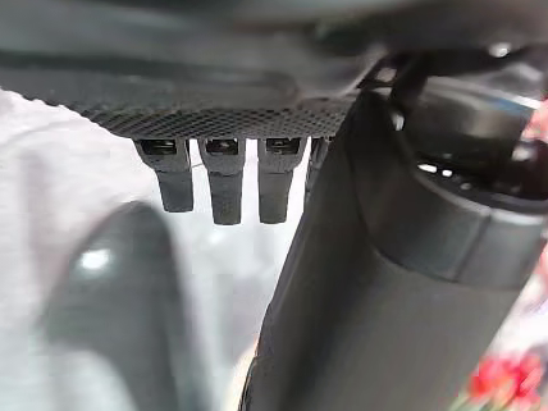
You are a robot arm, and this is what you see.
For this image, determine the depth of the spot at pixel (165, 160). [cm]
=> 13
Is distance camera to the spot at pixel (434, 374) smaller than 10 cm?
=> yes
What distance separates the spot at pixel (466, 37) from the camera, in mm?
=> 50
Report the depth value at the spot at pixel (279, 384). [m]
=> 0.07
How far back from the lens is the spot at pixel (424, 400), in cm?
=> 7
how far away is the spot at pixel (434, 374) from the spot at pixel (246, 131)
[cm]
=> 6
